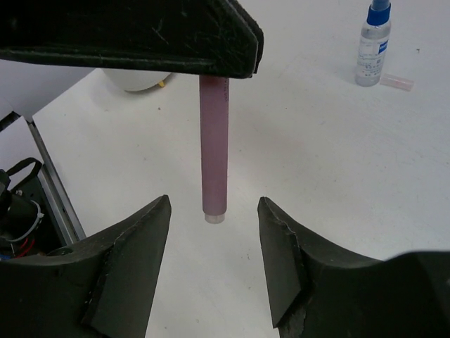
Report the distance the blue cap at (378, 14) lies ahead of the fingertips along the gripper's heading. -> Approx. 25.0 cm
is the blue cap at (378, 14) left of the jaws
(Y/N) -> N
